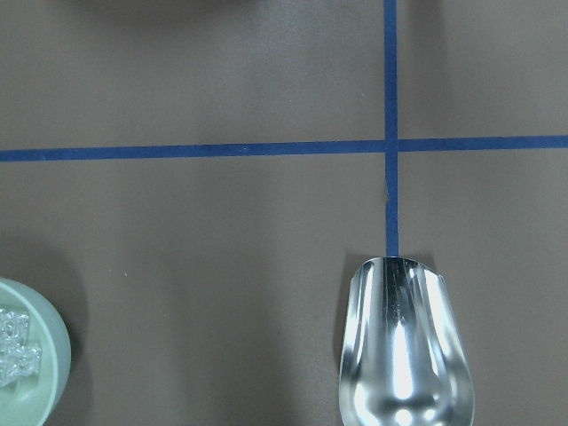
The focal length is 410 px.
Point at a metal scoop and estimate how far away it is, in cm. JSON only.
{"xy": [405, 376], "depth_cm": 30.8}
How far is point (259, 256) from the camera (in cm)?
33.8
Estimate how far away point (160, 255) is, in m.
0.342
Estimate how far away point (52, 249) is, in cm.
34.7
